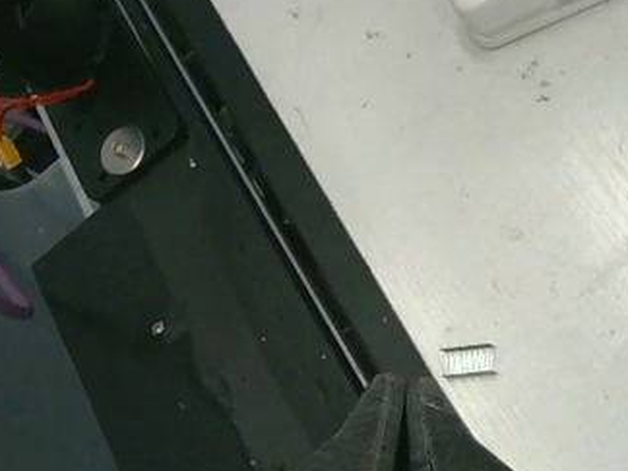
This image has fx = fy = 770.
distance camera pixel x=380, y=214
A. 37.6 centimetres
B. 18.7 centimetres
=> A
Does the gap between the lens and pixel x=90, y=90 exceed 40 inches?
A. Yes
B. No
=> B
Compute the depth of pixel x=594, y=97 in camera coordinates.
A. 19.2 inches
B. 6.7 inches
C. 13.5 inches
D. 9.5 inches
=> C
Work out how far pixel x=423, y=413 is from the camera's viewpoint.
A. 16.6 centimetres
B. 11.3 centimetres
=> B
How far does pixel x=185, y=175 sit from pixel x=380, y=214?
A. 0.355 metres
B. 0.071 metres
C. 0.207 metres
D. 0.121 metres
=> D
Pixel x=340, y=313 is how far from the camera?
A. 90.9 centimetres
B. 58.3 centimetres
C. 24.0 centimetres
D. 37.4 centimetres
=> D
